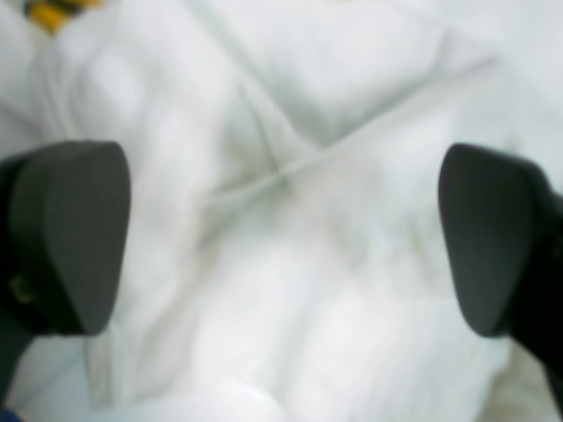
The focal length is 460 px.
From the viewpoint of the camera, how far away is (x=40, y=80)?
0.791 ft

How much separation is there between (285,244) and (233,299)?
1.48 inches

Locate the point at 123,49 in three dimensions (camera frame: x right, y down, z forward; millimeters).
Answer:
(-82, -83, 233)

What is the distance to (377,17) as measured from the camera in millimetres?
216

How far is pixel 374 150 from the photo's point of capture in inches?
8.54

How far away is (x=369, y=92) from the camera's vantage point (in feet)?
0.71

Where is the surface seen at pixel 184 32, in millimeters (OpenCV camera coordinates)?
(-49, -91, 229)

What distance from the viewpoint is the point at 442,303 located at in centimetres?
21.1

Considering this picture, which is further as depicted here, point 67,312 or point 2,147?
point 2,147

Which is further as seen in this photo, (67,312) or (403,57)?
(403,57)

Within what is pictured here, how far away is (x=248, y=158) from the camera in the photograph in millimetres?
226

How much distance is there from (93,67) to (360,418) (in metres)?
0.22

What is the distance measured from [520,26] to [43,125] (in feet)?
0.79

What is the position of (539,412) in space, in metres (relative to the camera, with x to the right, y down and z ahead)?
(0.114, 0.089, 0.204)

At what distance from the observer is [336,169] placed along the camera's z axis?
0.22 metres

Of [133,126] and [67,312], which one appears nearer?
[67,312]

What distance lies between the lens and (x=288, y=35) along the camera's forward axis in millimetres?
223

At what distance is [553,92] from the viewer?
0.20 meters

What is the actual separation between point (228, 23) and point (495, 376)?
0.686 feet

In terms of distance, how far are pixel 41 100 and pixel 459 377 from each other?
0.25 meters

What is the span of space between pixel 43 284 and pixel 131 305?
17.0 cm
